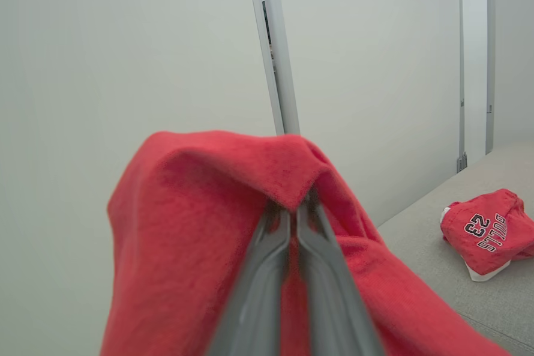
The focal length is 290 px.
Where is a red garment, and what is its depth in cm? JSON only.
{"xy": [491, 233], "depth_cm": 44.3}
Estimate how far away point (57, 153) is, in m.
0.460
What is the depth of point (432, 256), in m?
0.528
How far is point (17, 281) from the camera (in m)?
0.444
